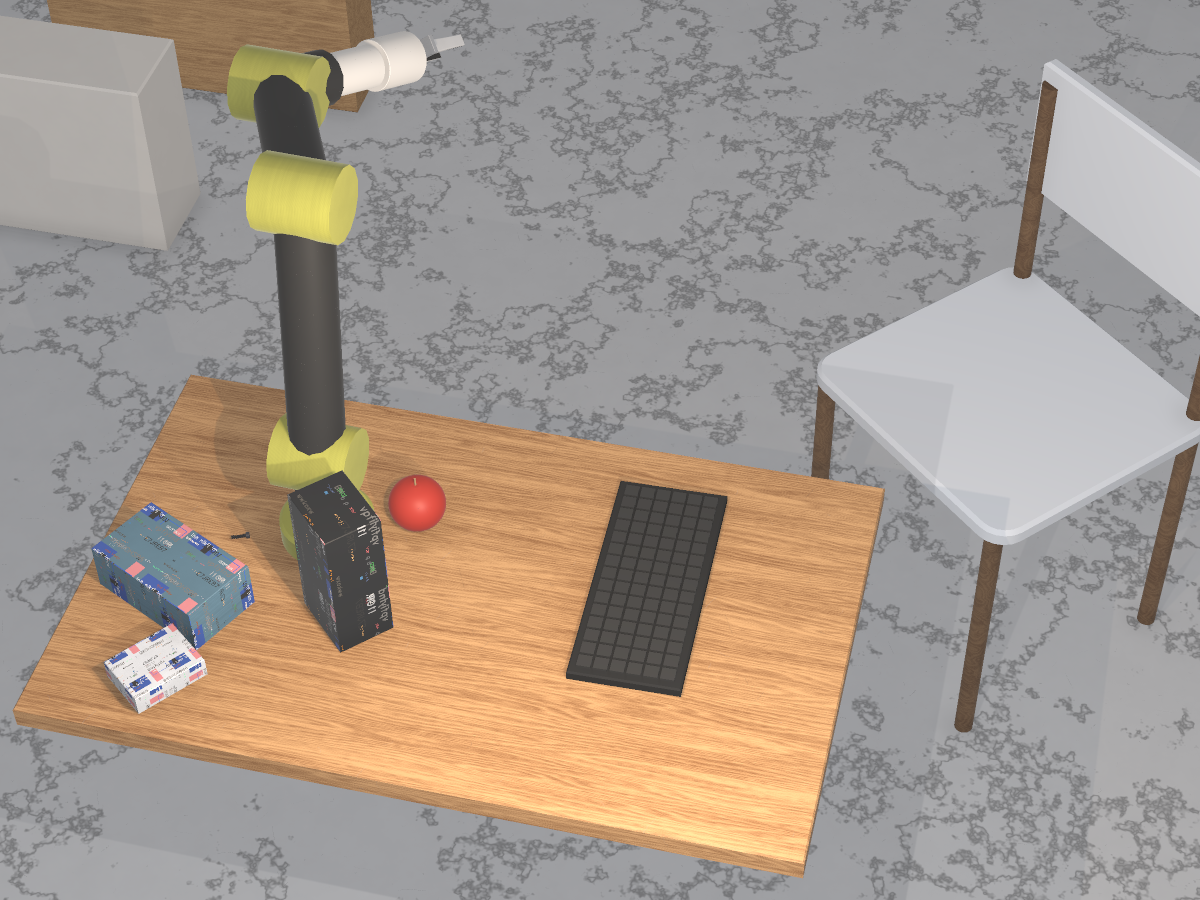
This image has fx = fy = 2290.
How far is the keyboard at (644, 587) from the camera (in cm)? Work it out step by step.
Actual size ≈ 13.0 cm
Edge pixels: (594, 575), (703, 601)
Apparent size = √((703 − 594)² + (601 − 575)²) = 112 px
Distance = focal length × actual size ÷ apparent size = 2290 × 13.0 ÷ 112 = 265.8 cm
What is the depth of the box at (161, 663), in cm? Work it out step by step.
Actual size ≈ 9.3 cm
Edge pixels: (118, 689), (192, 646)
Apparent size = √((192 − 118)² + (689 − 646)²) = 86 px
Distance = focal length × actual size ÷ apparent size = 2290 × 9.3 ÷ 86 = 247.6 cm
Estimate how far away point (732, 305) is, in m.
4.206
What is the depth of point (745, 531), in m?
2.705
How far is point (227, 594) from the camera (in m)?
2.586
